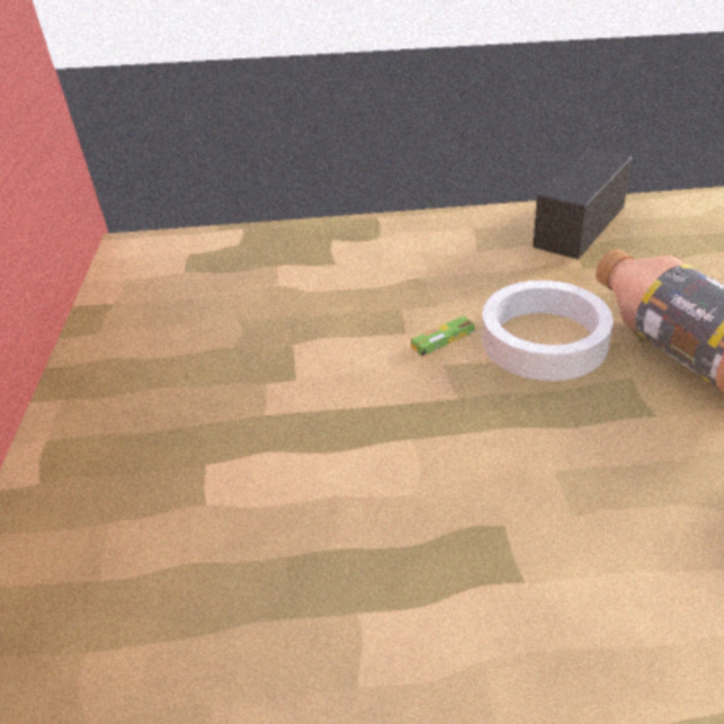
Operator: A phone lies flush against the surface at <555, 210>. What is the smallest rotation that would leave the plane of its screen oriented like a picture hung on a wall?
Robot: 0 deg
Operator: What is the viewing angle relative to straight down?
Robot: 52 deg
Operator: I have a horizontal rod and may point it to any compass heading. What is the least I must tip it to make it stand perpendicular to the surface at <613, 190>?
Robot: 1 deg
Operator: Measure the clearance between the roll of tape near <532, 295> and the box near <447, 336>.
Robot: 0.6 centimetres
